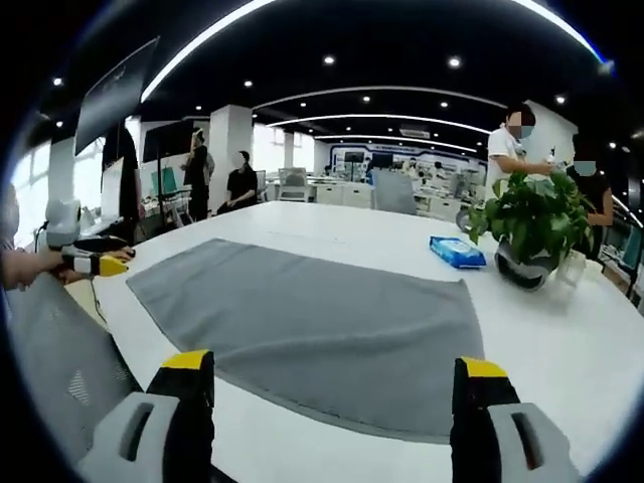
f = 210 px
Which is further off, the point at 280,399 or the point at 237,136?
Checking the point at 280,399 against the point at 237,136, the farther from the camera turns out to be the point at 237,136.

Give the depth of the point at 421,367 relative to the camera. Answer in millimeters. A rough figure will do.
The point at 421,367 sits 205 millimetres from the camera.

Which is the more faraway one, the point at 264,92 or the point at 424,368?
Between the point at 264,92 and the point at 424,368, the greater distance from the camera belongs to the point at 264,92.

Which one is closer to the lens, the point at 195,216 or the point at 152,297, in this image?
Of the point at 195,216 and the point at 152,297, the one in front from the camera's view is the point at 152,297.

